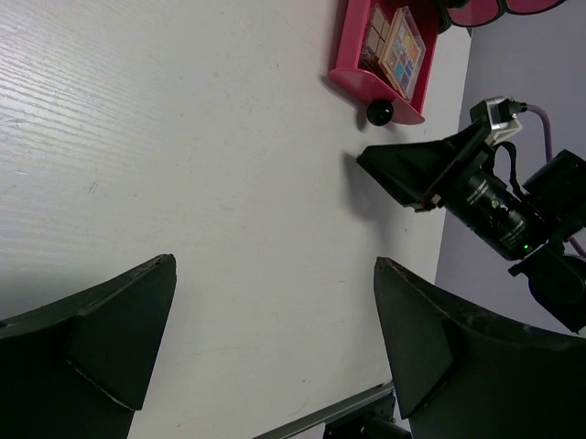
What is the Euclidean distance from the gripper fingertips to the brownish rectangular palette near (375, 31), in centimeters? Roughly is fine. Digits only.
32
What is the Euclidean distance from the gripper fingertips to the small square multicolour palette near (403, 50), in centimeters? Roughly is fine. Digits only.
36
